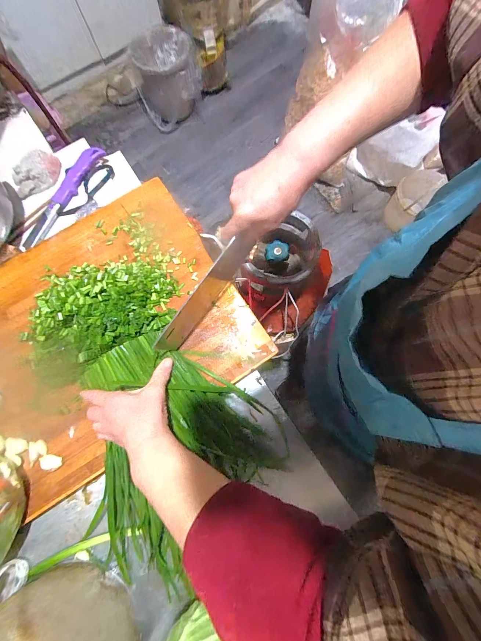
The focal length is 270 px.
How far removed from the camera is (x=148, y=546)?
375 mm

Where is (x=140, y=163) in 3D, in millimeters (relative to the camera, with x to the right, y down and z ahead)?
(-501, -785, 1355)

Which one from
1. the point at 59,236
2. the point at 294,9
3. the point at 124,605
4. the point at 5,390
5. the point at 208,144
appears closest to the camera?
the point at 124,605

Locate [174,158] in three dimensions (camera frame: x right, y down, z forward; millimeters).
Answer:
(-336, -824, 1371)

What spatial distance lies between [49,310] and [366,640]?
48.4 centimetres

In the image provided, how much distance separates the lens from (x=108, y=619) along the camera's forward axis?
33.2cm

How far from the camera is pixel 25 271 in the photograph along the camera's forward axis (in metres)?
0.452

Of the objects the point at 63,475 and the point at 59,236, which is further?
the point at 59,236

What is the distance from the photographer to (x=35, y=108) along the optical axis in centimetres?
108.6

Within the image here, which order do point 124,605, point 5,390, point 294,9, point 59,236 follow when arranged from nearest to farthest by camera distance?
point 124,605 → point 5,390 → point 59,236 → point 294,9

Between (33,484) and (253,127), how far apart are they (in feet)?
5.738

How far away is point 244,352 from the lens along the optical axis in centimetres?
42.9

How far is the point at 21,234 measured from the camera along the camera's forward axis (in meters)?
0.625

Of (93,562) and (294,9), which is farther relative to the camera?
(294,9)

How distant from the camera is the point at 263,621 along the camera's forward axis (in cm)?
17.1

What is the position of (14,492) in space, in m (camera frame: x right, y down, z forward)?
(-0.299, 0.228, 0.358)

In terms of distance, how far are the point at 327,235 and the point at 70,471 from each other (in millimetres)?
1335

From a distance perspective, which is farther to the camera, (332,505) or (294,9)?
(294,9)

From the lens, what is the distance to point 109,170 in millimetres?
662

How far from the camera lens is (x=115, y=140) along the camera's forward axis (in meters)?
1.428

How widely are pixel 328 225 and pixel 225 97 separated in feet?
2.977

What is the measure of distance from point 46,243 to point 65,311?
0.500 ft

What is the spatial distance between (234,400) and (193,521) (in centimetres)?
21.9
